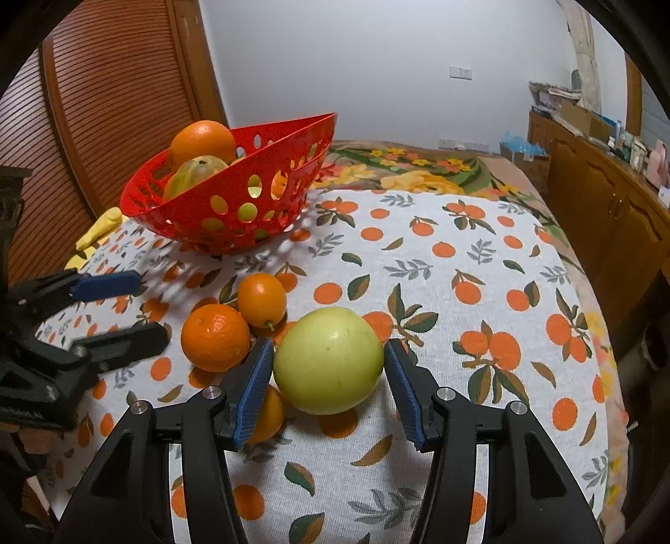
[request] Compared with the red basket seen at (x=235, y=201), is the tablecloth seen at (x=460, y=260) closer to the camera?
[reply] no
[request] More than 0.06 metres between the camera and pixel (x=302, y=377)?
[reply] yes
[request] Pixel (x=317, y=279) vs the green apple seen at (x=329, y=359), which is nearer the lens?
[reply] It's the green apple seen at (x=329, y=359).
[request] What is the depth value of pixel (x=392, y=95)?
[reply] I'd estimate 154.2 centimetres.
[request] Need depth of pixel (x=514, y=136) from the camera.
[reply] Pixel (x=514, y=136) sits about 128.8 centimetres away.
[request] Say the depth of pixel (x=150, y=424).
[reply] Close to 5.6 centimetres.
